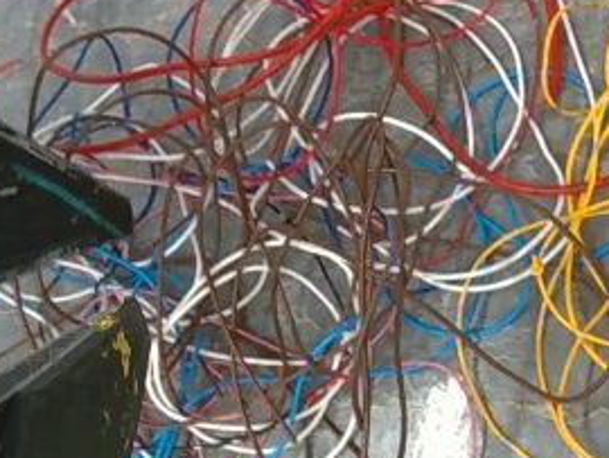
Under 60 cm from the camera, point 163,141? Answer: yep
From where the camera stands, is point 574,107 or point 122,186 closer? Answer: point 574,107
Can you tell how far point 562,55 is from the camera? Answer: 30.7 cm
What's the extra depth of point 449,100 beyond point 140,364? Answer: 17.3 cm
